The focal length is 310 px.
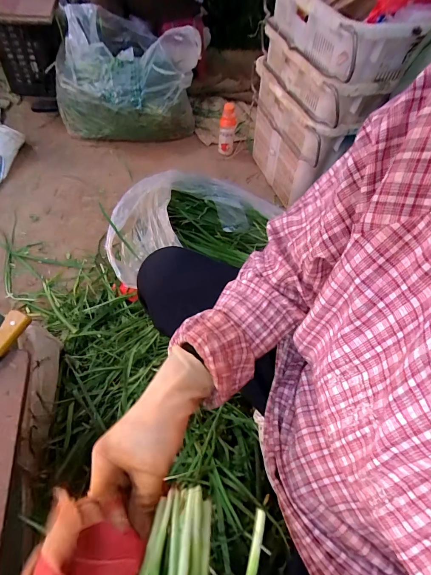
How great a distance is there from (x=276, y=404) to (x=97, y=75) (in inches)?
51.03

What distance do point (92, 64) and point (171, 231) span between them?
0.836 metres

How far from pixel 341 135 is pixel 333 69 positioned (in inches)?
6.24

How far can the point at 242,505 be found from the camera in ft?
1.516

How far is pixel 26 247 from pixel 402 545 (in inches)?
43.28

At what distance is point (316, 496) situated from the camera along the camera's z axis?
30.0 cm

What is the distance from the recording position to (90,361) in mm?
709

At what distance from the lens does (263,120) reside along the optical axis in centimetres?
109.1

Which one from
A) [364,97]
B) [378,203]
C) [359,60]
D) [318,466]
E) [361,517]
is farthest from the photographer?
[364,97]

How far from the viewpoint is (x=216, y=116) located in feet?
4.649

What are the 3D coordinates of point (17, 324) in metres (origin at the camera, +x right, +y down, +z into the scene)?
(-0.275, 0.051, 0.429)

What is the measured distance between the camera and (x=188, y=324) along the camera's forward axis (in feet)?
1.152

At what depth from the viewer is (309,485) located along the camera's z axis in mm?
302

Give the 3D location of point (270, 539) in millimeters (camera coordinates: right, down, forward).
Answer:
(82, 376, 459)

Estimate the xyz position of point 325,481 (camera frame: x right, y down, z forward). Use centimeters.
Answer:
(10.5, 18.4, 29.3)

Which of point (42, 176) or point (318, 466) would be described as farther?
point (42, 176)

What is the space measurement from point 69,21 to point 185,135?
0.545 m

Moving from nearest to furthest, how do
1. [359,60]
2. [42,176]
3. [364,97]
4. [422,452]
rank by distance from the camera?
[422,452], [359,60], [364,97], [42,176]

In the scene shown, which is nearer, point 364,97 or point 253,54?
point 364,97

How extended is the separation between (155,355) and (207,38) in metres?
1.662

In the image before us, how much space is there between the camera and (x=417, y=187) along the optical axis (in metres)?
0.206

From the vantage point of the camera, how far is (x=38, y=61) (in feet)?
4.537

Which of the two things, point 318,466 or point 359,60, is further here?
point 359,60
